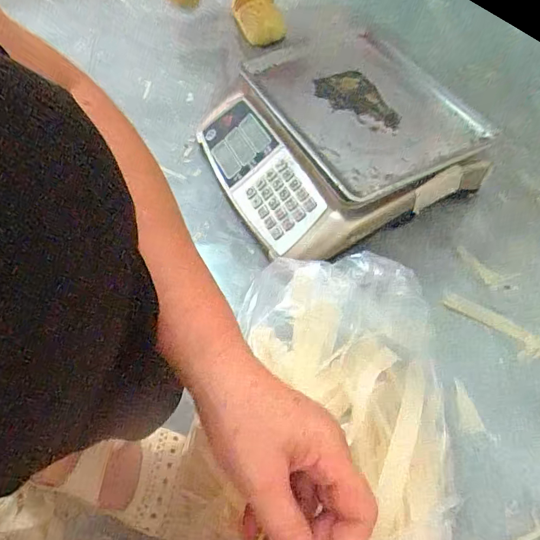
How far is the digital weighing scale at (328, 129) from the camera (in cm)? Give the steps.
Edges: (244, 223), (477, 114)
Real size ≈ 39.8 cm
Size in pixels = √((477 − 244)² + (223 − 114)²) = 257 px
Focal length ≈ 430 px
Depth = focal length × real size ÷ size in pixels = 430 × 39.8 ÷ 257 = 66.6 cm
